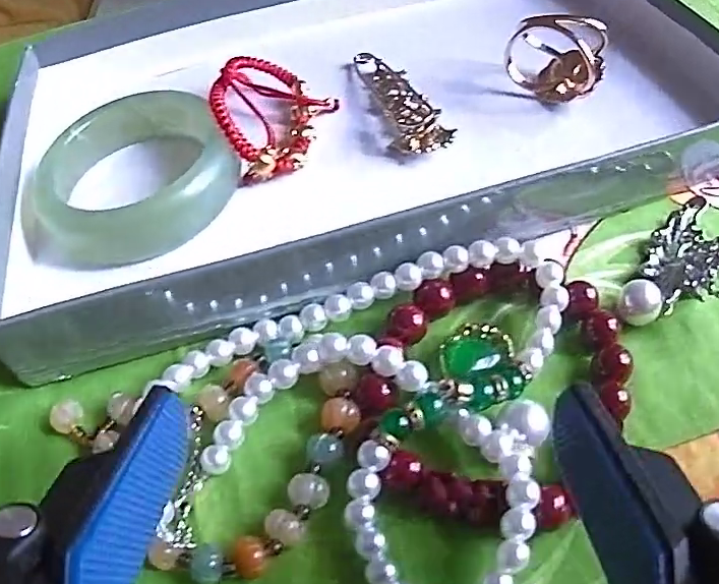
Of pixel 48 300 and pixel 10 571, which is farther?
pixel 48 300

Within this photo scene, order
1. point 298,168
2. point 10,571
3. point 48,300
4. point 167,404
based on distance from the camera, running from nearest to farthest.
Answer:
1. point 10,571
2. point 167,404
3. point 48,300
4. point 298,168

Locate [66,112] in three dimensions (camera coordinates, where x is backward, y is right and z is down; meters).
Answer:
(-0.250, -0.131, -0.078)

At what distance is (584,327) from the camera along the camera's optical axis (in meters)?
0.170

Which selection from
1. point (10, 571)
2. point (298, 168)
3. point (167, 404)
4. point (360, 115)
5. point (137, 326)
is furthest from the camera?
point (360, 115)

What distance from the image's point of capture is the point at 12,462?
0.157m

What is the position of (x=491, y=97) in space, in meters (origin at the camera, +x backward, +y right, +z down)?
(-0.243, 0.054, -0.079)

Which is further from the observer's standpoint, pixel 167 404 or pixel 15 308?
pixel 15 308

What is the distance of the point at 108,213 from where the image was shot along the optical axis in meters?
0.186

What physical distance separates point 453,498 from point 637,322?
0.077 m

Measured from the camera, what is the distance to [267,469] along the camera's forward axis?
0.510ft

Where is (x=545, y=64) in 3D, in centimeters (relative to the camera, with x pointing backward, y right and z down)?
(-25.5, 8.2, -9.9)

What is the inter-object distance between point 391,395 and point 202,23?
0.203 meters

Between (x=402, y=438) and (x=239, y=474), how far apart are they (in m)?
0.043

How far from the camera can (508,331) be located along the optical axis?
0.578 feet

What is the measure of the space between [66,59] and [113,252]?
131 millimetres

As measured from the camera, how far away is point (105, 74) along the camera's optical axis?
0.865 feet

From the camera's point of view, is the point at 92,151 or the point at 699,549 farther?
the point at 92,151

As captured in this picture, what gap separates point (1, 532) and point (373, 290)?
123mm

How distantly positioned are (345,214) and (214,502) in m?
0.102

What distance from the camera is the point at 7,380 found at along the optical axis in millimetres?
175

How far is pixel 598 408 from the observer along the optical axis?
99 mm

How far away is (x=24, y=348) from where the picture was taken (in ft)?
0.515
